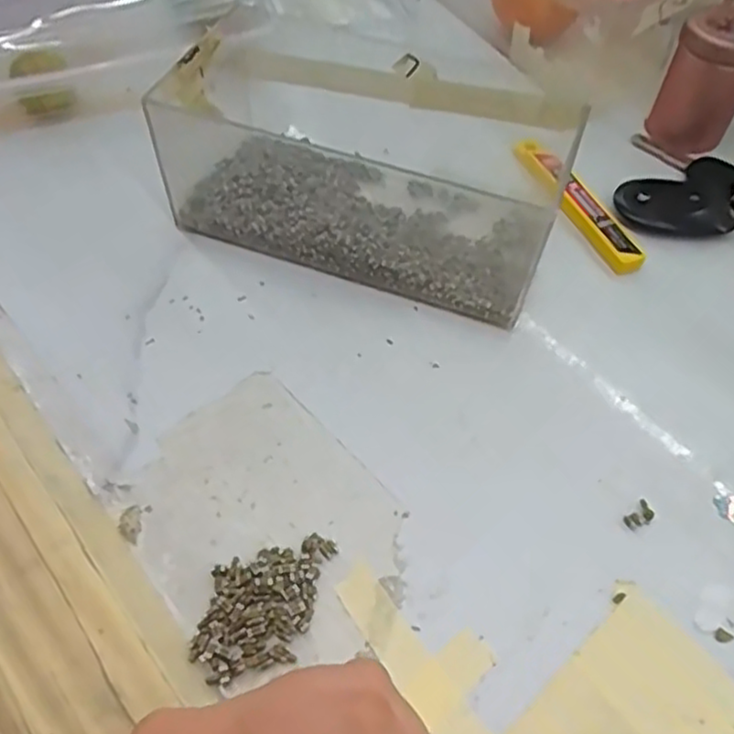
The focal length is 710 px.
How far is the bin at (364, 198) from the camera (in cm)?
34.5
